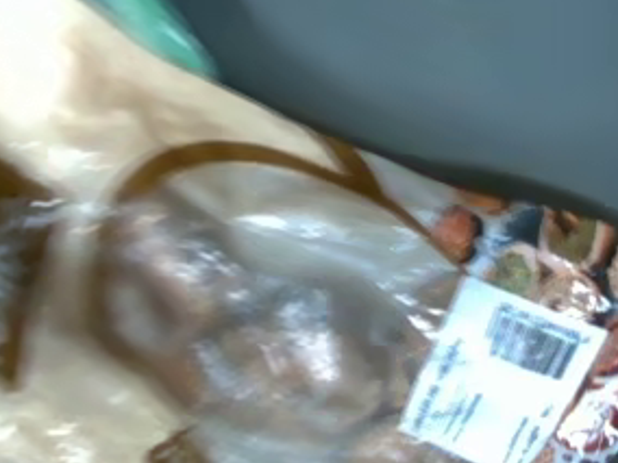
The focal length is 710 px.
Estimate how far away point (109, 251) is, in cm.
18.3
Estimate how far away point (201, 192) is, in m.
0.184
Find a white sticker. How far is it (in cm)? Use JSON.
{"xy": [512, 357], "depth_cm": 18.8}
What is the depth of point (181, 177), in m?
0.183
